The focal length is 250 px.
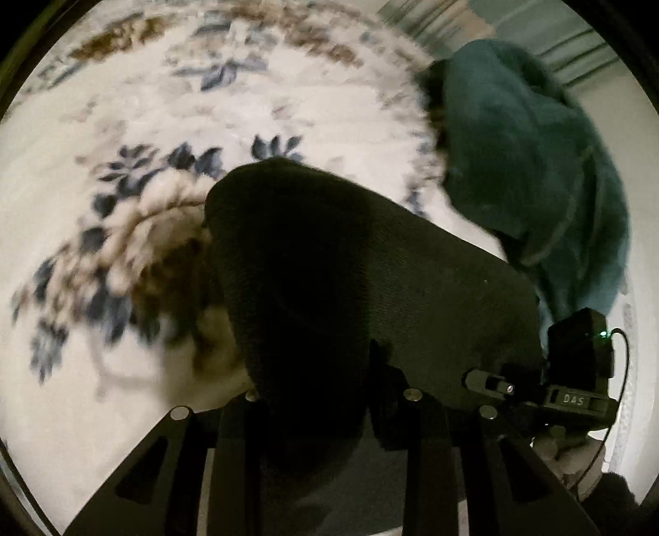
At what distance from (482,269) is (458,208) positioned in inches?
5.93

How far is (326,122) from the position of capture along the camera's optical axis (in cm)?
22.2

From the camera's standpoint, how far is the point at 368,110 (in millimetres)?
262

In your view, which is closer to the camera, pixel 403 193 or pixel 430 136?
pixel 403 193

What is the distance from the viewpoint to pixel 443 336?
17.1 cm

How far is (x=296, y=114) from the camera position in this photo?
0.205 meters

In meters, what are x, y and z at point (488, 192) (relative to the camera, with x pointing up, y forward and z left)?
(0.115, 0.270, -0.207)

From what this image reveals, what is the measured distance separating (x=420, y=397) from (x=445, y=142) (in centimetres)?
39.0

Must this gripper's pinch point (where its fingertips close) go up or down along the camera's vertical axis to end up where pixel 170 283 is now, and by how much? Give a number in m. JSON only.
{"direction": "up", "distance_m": 0.033}

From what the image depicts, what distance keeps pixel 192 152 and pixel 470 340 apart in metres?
0.268

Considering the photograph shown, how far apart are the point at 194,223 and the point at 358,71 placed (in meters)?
0.338

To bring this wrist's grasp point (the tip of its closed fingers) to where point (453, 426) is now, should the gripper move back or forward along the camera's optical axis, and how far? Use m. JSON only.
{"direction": "back", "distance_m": 0.062}

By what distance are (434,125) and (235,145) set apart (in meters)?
0.331

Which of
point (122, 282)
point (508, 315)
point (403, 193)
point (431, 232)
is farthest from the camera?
point (403, 193)

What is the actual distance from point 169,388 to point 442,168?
1.260 feet

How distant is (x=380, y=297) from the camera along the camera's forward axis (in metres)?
0.139

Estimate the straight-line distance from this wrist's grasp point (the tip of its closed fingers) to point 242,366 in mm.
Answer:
57

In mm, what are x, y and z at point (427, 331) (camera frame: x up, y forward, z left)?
(-35, 163, -67)

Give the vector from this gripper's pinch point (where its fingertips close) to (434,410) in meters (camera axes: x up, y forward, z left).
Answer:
(-0.009, -0.058, -0.036)

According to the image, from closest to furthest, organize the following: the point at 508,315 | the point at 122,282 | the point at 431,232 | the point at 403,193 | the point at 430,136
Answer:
the point at 122,282 → the point at 431,232 → the point at 508,315 → the point at 403,193 → the point at 430,136

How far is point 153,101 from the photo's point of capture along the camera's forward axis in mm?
136

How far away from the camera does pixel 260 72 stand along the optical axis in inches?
7.76

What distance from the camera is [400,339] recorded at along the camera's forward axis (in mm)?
150

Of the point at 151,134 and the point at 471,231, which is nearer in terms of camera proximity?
the point at 151,134

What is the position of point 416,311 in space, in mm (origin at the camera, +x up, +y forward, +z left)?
(-20, 156, -56)

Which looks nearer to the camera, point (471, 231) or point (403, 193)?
point (403, 193)

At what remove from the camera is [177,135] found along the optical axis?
145 millimetres
